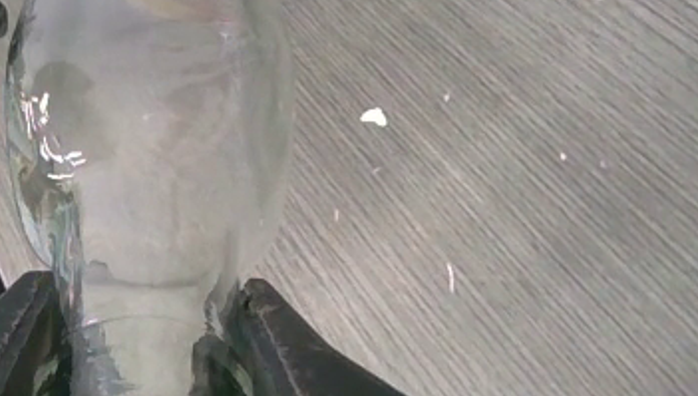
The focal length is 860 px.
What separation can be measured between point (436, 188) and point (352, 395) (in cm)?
21.1

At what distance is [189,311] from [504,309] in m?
0.165

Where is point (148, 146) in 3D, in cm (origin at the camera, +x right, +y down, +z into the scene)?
(-3.4, -0.9, 14.4)

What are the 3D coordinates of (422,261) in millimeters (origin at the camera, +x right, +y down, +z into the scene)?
(22, 21, 298)

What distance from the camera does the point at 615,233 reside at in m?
0.270

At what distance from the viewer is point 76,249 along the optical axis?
13.6 centimetres

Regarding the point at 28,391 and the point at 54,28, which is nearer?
the point at 28,391

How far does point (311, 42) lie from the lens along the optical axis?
1.113 ft

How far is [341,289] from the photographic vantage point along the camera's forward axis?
1.016ft

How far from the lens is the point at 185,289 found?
0.135m

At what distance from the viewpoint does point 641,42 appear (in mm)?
279

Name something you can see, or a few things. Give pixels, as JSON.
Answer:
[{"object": "clear glass wine bottle", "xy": [154, 100]}]

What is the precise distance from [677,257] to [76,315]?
0.185m

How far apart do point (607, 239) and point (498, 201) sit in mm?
35

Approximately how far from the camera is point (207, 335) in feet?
0.432

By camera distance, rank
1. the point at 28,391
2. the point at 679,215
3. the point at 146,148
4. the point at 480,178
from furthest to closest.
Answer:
the point at 480,178 → the point at 679,215 → the point at 146,148 → the point at 28,391

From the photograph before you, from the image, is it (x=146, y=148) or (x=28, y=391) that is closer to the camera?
(x=28, y=391)

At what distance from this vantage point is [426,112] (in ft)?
1.011
